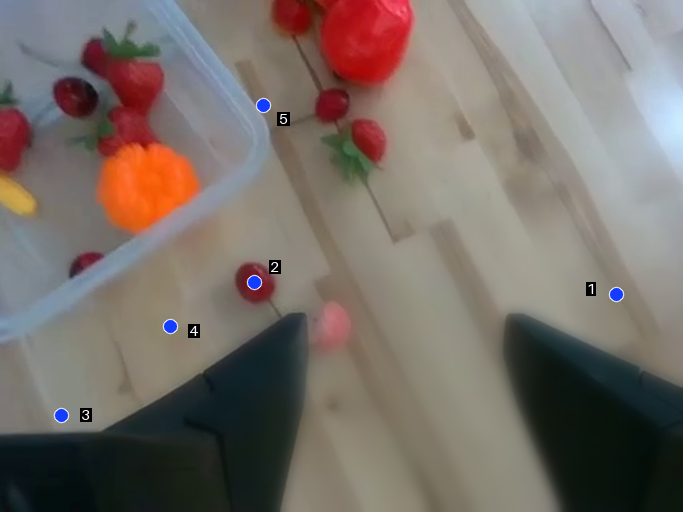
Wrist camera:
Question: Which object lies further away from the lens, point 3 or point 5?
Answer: point 5

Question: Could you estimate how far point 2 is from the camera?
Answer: 27.1 cm

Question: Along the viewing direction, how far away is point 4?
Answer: 28.2 cm

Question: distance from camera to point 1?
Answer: 30.6 cm

